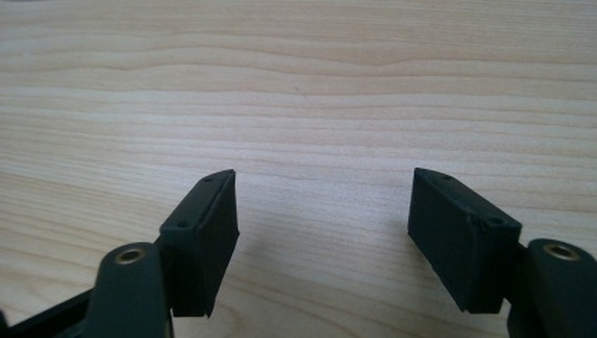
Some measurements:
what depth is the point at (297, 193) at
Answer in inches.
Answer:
roughly 4.8 in
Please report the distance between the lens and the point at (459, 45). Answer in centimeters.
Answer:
roughly 15.6 cm
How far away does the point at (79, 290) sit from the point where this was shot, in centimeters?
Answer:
roughly 11.0 cm
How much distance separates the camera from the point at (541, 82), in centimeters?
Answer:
roughly 14.1 cm
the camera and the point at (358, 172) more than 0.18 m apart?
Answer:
no
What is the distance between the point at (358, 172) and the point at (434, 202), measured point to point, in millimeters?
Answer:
roughly 47 mm
